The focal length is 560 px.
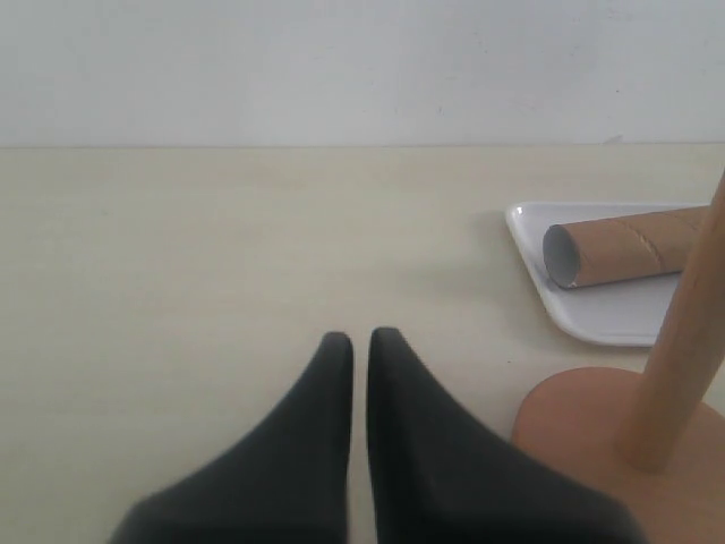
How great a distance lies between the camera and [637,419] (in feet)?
0.92

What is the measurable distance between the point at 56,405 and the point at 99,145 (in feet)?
1.41

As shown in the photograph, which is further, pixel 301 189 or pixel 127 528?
pixel 301 189

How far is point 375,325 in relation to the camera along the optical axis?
1.351ft

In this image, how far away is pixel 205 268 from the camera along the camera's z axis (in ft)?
1.55

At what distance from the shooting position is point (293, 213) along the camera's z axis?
1.813 feet

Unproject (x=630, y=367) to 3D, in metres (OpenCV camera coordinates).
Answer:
(0.181, 0.081, 0.378)

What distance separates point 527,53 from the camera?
2.104ft

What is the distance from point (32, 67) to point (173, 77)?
156 millimetres

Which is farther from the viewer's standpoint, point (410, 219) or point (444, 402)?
point (410, 219)

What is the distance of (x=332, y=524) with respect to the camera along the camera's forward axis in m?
0.05

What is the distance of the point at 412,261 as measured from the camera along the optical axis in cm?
48.3

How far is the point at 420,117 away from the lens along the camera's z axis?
0.68 m

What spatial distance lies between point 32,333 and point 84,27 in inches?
14.61

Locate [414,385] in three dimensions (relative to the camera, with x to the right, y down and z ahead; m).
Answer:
(0.009, 0.023, 0.091)

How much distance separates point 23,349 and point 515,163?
523mm

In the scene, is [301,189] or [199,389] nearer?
[199,389]

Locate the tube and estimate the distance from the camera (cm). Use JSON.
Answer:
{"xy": [634, 243], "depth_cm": 42.6}
